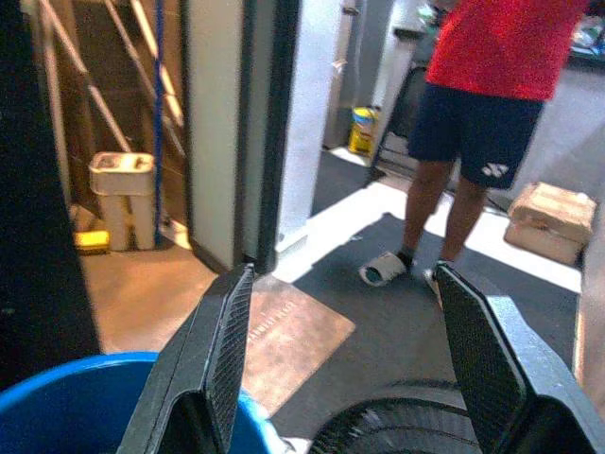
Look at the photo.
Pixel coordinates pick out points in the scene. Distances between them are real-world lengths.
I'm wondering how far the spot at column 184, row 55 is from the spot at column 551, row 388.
1.194 metres
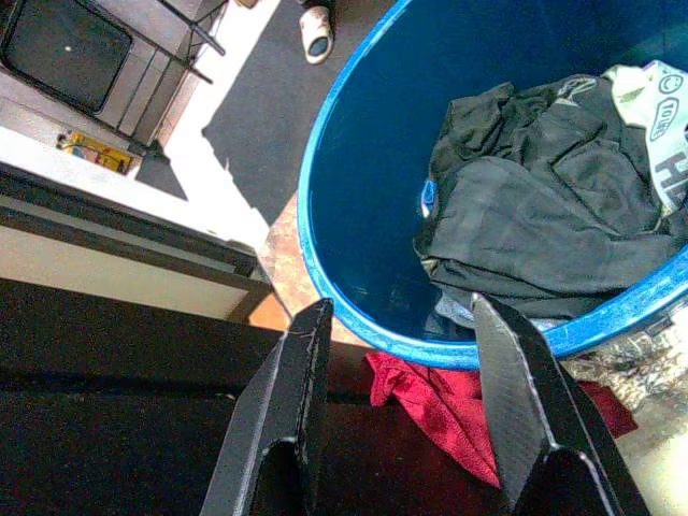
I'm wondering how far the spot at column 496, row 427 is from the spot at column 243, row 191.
1.364 metres
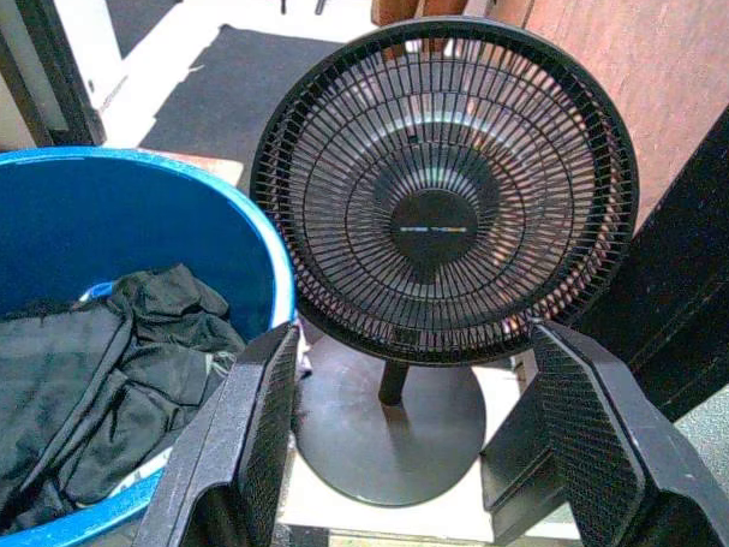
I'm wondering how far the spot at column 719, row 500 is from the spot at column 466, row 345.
0.450 metres
